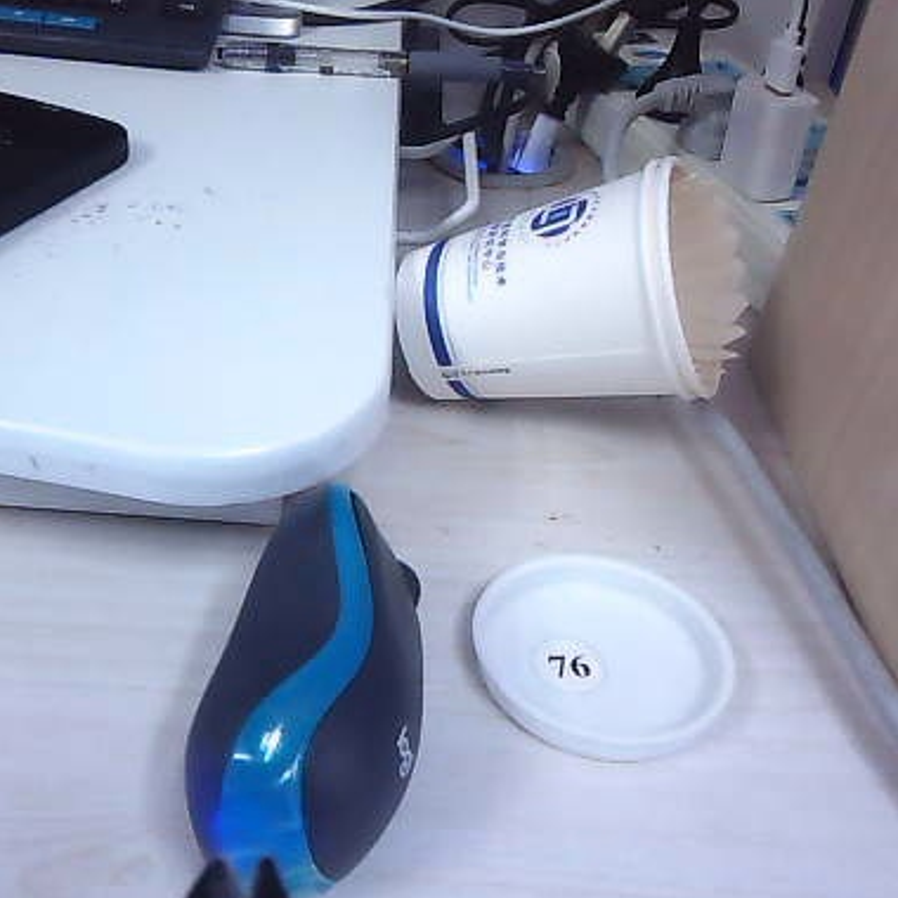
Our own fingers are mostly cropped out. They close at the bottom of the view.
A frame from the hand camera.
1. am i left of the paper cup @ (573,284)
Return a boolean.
True
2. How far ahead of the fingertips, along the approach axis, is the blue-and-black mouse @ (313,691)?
Around 9.4 cm.
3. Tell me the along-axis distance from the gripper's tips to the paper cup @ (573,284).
Around 23.8 cm.
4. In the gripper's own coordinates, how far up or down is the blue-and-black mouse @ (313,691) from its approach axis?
7.1 cm down.
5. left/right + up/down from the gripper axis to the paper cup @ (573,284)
7.1 cm right, 4.4 cm down.
